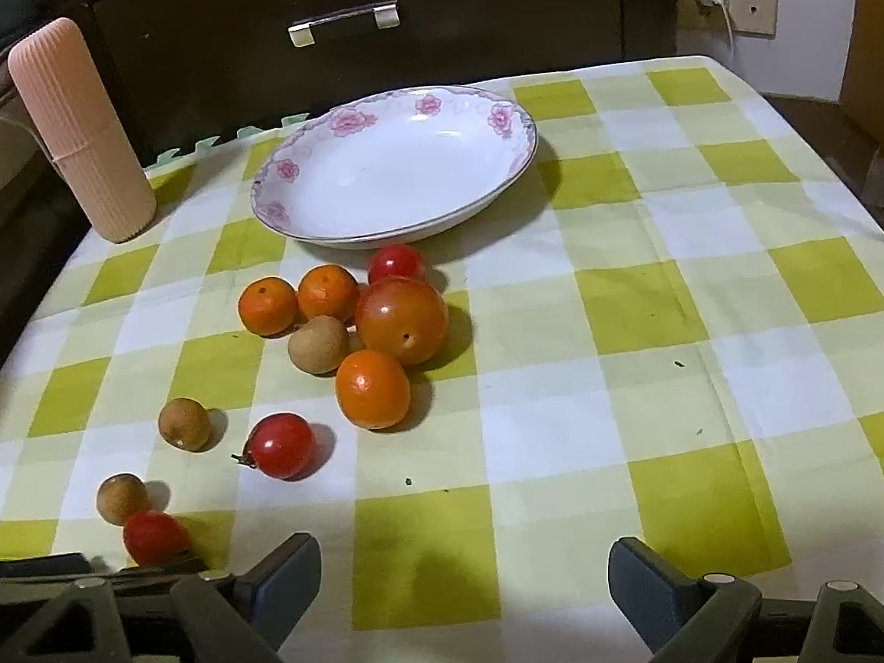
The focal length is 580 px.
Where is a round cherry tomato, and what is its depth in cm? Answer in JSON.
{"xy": [280, 446], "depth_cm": 22.9}
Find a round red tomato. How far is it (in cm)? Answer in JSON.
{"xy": [152, 539], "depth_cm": 20.6}
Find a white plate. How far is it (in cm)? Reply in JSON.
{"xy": [404, 165], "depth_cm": 35.6}
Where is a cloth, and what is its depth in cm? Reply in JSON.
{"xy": [694, 352], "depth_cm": 24.5}
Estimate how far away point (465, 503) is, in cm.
22.3
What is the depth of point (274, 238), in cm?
34.5
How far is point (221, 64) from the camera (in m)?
0.398
